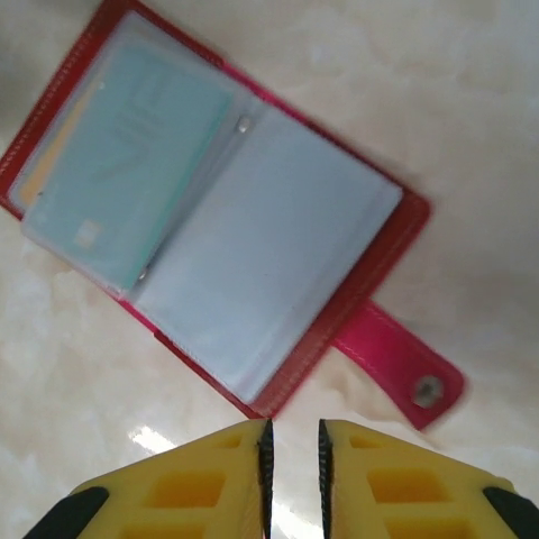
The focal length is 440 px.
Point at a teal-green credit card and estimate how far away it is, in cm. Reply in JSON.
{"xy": [130, 156], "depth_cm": 17.4}
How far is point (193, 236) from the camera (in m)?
0.17
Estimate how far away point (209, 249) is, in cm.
16.6
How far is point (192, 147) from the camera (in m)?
0.17
